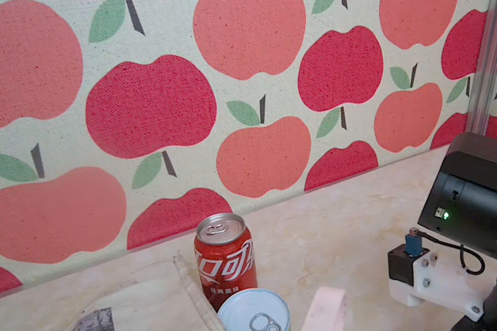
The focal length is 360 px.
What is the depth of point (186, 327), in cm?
34.4
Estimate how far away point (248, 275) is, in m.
0.40
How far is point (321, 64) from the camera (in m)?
0.63
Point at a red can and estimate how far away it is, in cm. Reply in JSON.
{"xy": [222, 242], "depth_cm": 37.4}
